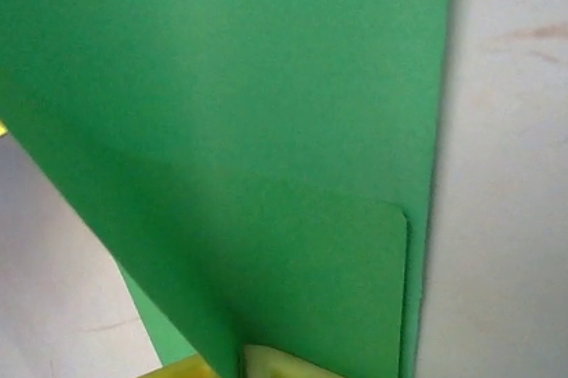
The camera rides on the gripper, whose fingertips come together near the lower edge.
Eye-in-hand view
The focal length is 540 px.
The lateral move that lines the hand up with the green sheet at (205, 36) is 0.6 centimeters to the left.
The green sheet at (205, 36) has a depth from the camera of 8.7 centimeters.
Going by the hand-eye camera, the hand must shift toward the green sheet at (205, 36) up.
